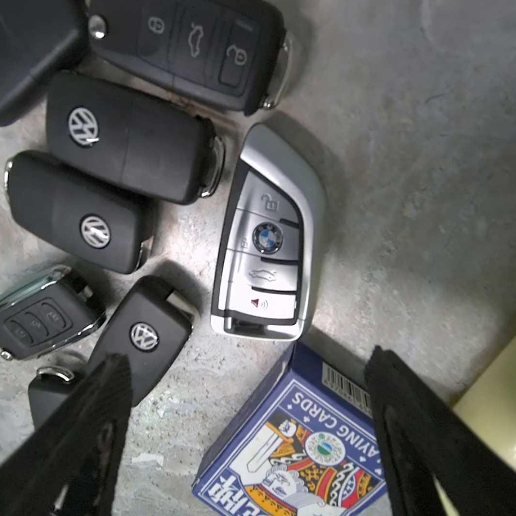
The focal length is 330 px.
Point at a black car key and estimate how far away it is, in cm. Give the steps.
Position in the image: (96, 220)
Edges: (4, 180), (150, 244)
Span in pixels = √((150 − 4)² + (244 − 180)²) = 159 px
Actual span ≈ 6.6 cm
Depth = focal length × actual span / span in pixels = 330 × 6.6 / 159 = 13.7 cm
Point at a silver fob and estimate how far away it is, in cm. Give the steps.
Position in the image: (266, 277)
Edges: (258, 338), (285, 142)
Span in pixels = √((285 − 258)² + (338 − 142)²) = 198 px
Actual span ≈ 7.1 cm
Depth = focal length × actual span / span in pixels = 330 × 7.1 / 198 = 11.8 cm
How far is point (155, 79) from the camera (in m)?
0.113
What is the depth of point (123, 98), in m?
0.117
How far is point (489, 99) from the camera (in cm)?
10.7
